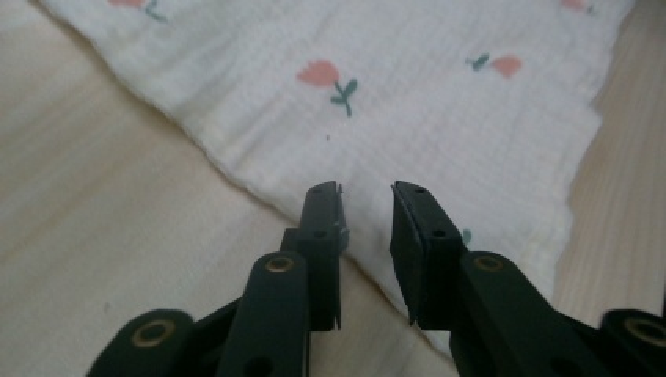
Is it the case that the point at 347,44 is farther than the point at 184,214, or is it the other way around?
the point at 347,44

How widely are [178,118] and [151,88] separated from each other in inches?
0.65

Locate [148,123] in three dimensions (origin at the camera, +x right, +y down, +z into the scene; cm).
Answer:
(-6.5, -2.3, 12.0)

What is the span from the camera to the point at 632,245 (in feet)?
0.477

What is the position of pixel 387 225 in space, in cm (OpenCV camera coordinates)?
(1.8, 1.2, 10.7)

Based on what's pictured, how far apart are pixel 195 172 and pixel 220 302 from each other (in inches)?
1.76

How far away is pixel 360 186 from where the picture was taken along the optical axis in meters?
0.128

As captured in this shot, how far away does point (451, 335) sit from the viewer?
0.245 feet

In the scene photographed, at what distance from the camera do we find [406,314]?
4.42 inches

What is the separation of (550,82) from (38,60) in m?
0.227

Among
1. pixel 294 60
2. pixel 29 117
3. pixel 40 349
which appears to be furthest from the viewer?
pixel 294 60

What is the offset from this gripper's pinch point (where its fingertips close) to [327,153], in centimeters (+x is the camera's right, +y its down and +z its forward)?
(-1.2, -2.0, 1.8)

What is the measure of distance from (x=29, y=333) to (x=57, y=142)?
5.8cm

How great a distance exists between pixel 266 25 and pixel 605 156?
172 mm

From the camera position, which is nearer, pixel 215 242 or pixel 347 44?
pixel 215 242

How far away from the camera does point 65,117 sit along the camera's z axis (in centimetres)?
11.4

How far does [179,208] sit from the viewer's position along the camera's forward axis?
0.111 metres

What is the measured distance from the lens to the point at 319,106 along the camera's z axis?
0.139m

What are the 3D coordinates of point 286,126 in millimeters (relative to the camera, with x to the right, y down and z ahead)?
(-17, -24, 132)

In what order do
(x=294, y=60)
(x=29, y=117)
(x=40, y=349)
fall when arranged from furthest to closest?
(x=294, y=60) → (x=29, y=117) → (x=40, y=349)

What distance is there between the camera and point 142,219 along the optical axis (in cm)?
10.7

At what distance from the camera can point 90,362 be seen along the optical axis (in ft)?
0.296

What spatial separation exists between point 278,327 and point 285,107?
98 millimetres

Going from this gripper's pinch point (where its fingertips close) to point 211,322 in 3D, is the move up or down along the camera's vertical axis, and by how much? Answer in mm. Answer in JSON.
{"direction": "down", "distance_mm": 19}

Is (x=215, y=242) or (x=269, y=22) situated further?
(x=269, y=22)

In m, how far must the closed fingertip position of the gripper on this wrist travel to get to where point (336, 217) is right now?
0.031

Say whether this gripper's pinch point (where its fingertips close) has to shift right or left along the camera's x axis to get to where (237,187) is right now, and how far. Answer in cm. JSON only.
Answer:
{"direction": "left", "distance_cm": 4.3}
